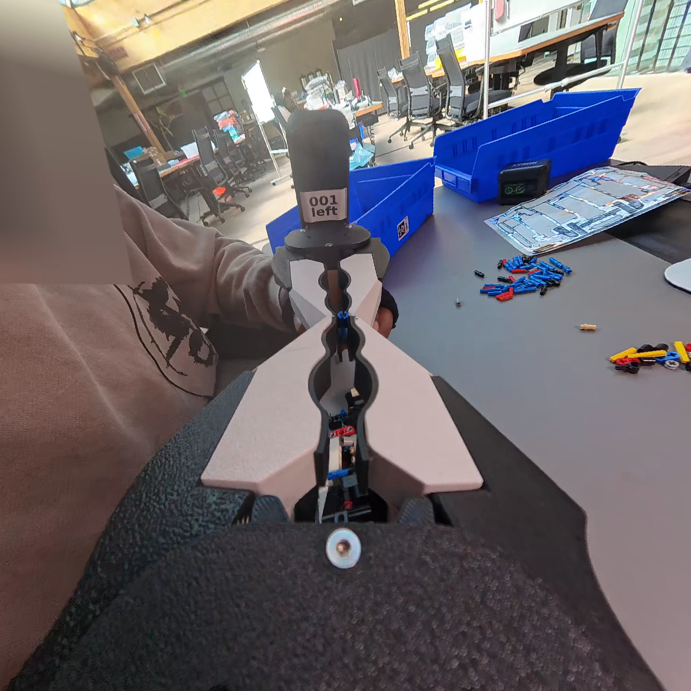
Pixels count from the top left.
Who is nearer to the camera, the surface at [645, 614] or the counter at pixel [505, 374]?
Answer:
the surface at [645, 614]
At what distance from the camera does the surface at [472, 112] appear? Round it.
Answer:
282 cm
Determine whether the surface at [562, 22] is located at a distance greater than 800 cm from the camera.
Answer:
no
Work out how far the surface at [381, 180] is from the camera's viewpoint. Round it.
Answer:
63 cm
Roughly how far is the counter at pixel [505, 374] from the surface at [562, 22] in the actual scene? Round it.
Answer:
552 cm
